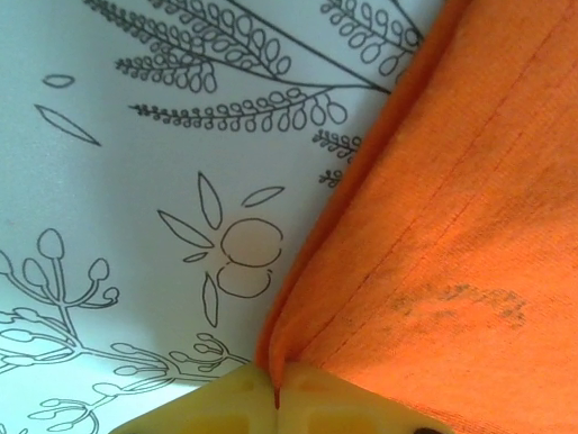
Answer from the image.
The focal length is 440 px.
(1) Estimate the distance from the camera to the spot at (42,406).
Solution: Around 9.0 centimeters.
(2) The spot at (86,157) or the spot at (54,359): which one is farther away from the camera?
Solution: The spot at (54,359).
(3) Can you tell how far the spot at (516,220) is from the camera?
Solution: Around 7.3 centimeters.
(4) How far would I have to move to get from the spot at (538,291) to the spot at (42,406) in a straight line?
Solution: Around 10.3 centimeters.
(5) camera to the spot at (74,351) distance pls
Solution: Around 8.2 centimeters.
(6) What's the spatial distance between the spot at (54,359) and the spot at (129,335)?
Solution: Around 1.6 centimeters.
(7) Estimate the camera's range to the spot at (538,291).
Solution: Around 8.3 centimeters.
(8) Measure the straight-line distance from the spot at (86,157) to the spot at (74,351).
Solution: Around 4.2 centimeters.
